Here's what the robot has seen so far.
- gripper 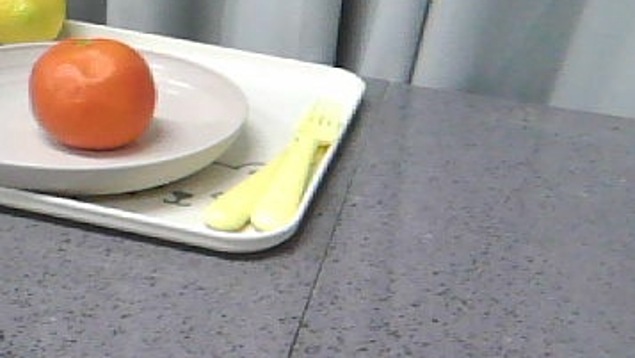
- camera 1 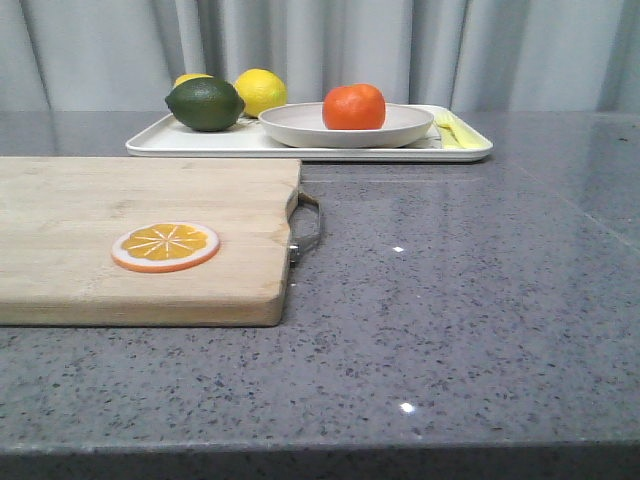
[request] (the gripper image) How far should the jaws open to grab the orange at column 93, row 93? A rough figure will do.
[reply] 7 centimetres
